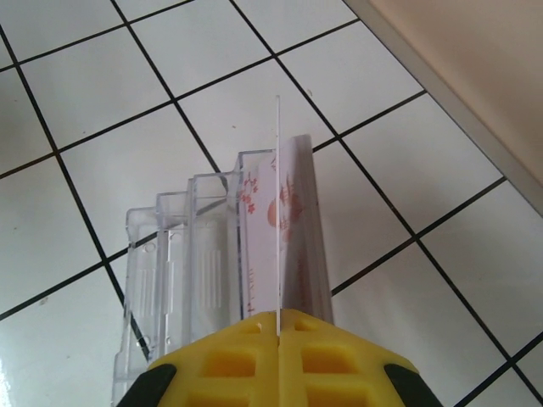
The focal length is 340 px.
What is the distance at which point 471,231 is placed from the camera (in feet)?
0.825

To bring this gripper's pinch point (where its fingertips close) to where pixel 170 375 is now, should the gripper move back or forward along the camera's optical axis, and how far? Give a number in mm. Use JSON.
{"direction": "back", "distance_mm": 33}

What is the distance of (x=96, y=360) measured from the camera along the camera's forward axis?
208 millimetres

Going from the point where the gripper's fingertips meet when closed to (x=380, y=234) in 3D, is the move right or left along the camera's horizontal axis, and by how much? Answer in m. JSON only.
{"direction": "right", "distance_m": 0.079}

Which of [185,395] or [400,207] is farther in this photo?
[400,207]

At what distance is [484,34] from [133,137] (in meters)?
0.294

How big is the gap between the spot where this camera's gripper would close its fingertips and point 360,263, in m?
0.158

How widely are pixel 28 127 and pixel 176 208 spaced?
14.2cm

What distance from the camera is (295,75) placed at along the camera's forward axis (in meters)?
0.296

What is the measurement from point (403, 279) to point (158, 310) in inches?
6.67

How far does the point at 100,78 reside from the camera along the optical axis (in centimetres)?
28.4

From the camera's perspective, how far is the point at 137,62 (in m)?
0.292

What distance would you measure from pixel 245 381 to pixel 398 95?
0.292 m

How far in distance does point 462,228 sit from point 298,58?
20.0cm

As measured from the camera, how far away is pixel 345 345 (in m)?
0.070

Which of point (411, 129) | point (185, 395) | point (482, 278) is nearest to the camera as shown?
point (185, 395)

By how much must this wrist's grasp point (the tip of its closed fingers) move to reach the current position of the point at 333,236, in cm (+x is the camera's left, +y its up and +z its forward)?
(-4.4, 1.3, 15.2)

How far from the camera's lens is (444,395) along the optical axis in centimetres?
21.1

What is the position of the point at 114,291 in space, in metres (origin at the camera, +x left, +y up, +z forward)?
(0.105, -0.056, 0.223)

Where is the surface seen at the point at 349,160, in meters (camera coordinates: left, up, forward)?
(-0.062, 0.037, 0.268)

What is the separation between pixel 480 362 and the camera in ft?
0.718

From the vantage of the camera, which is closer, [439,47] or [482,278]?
[482,278]

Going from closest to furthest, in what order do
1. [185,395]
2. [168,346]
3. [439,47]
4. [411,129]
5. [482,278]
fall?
[185,395] → [168,346] → [482,278] → [411,129] → [439,47]

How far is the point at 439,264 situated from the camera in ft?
0.791

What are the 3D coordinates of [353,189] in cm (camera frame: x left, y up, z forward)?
(-6.3, 1.4, 25.9)

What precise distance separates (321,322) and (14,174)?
0.269 metres

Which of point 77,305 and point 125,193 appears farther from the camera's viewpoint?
point 125,193
